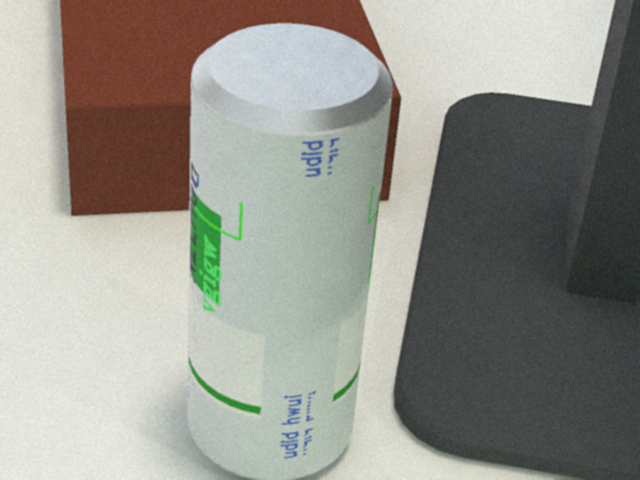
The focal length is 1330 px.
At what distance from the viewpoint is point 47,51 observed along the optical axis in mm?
611

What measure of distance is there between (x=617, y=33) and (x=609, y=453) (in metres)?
0.138

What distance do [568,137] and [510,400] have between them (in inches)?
6.61

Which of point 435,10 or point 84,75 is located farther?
point 435,10

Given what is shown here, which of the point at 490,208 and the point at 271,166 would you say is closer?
the point at 271,166

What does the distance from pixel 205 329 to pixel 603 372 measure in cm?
14.5

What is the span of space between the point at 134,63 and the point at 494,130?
156mm

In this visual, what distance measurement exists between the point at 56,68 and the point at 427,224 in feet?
0.647

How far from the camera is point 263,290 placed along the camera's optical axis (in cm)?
36.1

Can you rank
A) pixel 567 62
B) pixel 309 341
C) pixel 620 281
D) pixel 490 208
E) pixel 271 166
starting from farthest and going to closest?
pixel 567 62 → pixel 490 208 → pixel 620 281 → pixel 309 341 → pixel 271 166

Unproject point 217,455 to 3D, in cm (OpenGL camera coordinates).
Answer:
(-3.1, -6.6, -40.6)

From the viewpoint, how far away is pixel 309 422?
0.394 m

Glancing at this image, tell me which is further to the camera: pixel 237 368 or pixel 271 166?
pixel 237 368

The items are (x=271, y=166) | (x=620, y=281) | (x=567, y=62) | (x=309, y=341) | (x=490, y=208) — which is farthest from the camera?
(x=567, y=62)

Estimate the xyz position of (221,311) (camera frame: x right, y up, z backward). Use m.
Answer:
(-0.028, -0.020, -0.372)

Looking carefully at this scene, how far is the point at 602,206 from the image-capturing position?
1.494 ft

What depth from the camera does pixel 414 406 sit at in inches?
16.82

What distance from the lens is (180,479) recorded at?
40.9 centimetres

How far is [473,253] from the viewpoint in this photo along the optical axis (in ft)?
1.622

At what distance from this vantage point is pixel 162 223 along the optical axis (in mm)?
512

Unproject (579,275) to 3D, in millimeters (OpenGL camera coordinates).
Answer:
(92, -13, -474)

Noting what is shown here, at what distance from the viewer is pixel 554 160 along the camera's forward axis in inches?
21.60

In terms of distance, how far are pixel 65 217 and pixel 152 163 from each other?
0.041m
